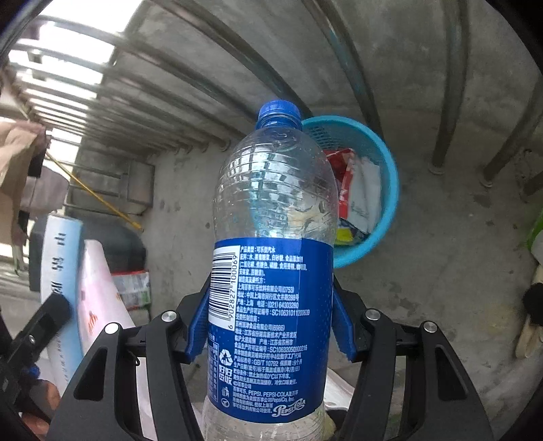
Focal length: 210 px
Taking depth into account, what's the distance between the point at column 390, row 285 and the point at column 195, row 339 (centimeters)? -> Just about 43.8 centimeters.
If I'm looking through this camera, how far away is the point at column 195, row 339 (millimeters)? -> Around 70 millimeters.
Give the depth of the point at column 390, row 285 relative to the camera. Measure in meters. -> That's 0.384 meters.
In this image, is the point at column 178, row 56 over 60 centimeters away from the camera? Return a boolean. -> False
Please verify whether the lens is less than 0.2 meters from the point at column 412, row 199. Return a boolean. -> False
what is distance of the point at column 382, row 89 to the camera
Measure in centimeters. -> It's roughly 36.7 centimeters from the lens.
